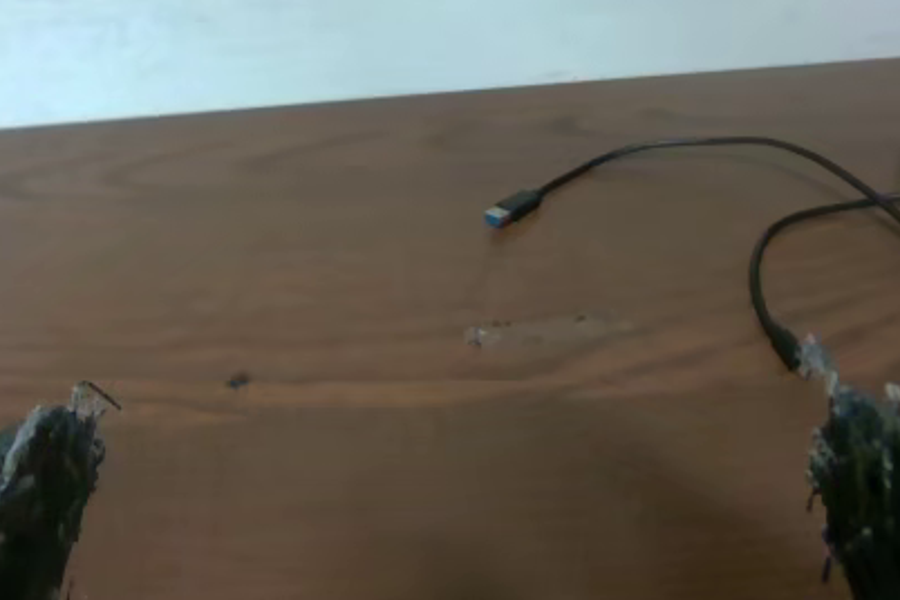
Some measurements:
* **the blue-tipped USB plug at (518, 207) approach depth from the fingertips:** 33.3cm
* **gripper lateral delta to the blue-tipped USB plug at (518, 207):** 4.6cm right
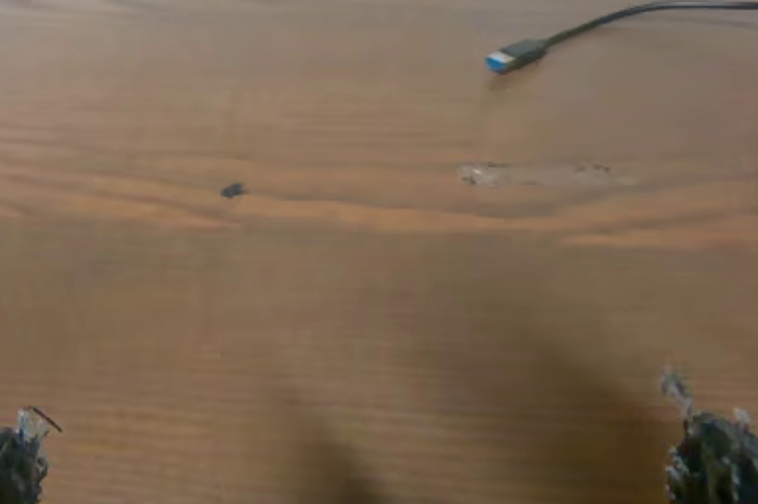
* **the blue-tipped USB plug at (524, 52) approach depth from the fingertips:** 32.0cm
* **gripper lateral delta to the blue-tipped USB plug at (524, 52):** 10.6cm right
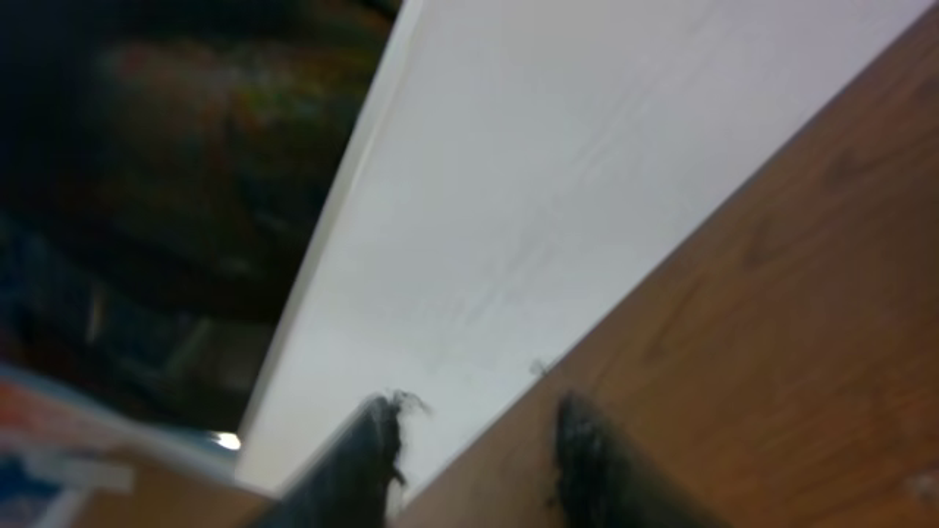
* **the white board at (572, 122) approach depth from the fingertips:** 41.1cm
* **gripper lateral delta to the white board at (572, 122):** 10.3cm right
